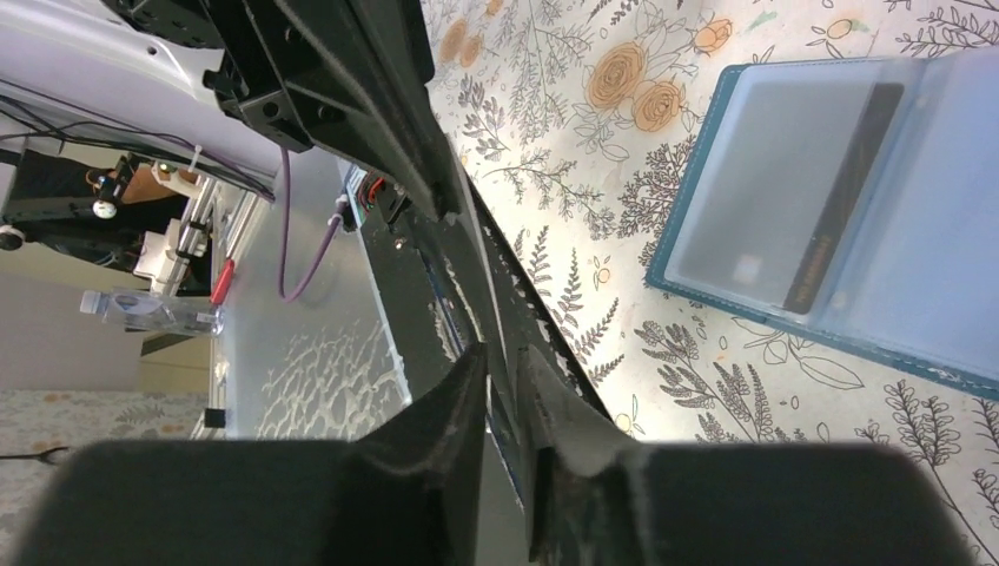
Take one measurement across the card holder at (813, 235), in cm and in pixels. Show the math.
Real size ~ 10.5 cm
Opposite edges: (822, 61), (822, 341)
Apparent size = 341 - 61 = 280 px
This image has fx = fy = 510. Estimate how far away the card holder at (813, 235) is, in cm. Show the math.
Distance = focal length * real size / apparent size = 510 * 10.5 / 280 = 19.1 cm
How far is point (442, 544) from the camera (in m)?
0.061
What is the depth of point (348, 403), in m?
0.428
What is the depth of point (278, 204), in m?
0.727
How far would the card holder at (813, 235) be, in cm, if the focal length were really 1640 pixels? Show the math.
Distance = focal length * real size / apparent size = 1640 * 10.5 / 280 = 61.5 cm
